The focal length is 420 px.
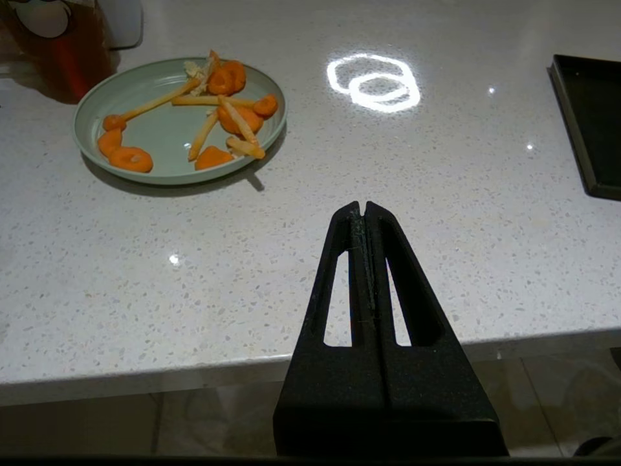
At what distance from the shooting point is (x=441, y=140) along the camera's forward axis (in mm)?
428

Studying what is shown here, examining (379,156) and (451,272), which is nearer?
(451,272)

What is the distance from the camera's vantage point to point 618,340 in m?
0.30

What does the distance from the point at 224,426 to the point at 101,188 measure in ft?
2.81

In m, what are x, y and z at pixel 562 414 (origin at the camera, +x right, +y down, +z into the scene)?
(0.669, 0.482, 1.087)

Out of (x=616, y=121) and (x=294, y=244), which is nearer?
(x=294, y=244)

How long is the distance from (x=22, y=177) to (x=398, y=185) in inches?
13.25

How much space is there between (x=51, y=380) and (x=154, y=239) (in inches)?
4.69

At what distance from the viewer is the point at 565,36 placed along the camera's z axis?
1.971 feet

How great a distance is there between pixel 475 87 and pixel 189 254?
0.39 m

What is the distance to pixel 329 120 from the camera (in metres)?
0.45

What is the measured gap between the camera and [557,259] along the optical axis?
32.9cm

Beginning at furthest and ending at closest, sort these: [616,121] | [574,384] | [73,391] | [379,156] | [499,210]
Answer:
[574,384] → [616,121] → [379,156] → [499,210] → [73,391]

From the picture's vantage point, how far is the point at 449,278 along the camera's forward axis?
1.035 feet

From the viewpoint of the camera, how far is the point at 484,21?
2.054ft

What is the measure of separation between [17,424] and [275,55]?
532mm

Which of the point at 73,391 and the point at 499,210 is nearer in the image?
the point at 73,391

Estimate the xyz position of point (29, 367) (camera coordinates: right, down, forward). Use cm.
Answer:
(-17.8, 8.5, 27.2)

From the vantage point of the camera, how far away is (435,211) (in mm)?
362

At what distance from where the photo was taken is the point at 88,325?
0.29m

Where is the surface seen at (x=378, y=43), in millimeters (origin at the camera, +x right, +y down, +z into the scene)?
(91, -255, 569)

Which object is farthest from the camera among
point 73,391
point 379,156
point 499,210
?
point 379,156

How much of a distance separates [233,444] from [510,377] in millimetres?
765
